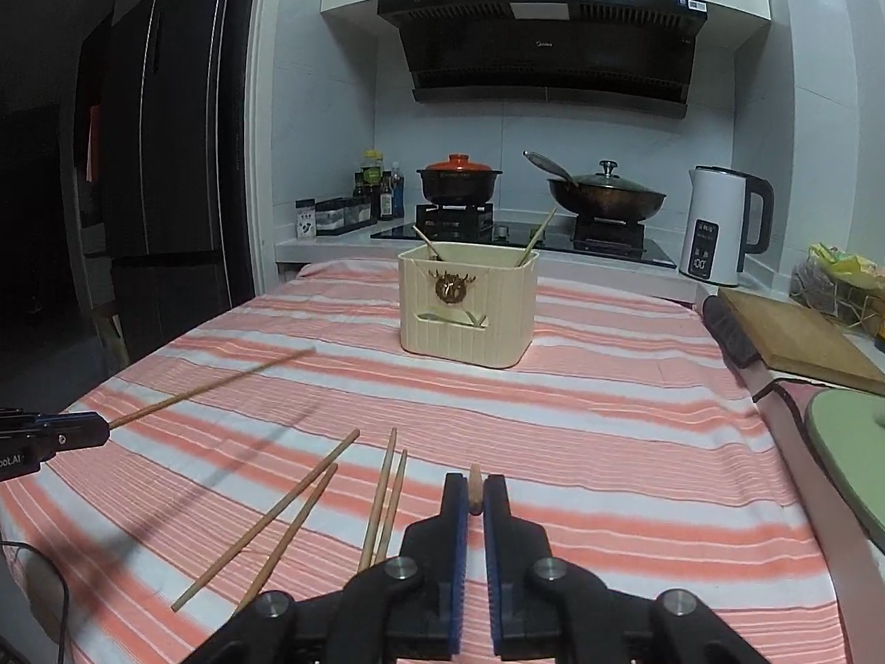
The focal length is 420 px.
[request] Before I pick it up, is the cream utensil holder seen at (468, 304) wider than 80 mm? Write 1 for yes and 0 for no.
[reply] 1
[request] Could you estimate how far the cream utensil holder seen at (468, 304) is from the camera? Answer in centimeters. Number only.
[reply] 48.9
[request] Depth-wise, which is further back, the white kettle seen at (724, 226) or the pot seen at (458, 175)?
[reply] pot
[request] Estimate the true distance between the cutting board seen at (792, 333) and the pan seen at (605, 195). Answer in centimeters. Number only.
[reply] 58.8
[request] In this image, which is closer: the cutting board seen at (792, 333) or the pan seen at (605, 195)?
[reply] cutting board
